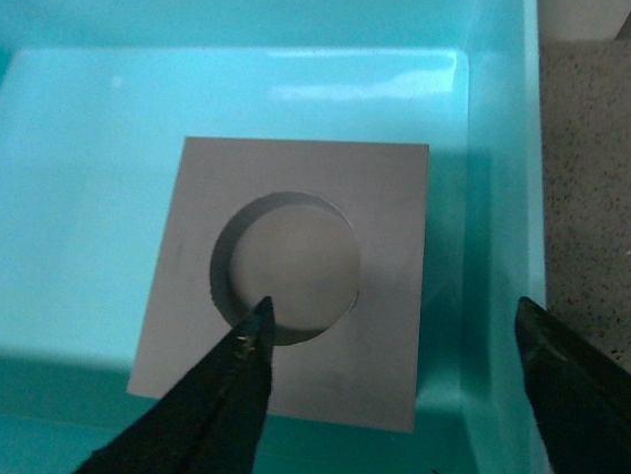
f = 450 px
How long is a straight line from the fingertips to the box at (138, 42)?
25.8 cm
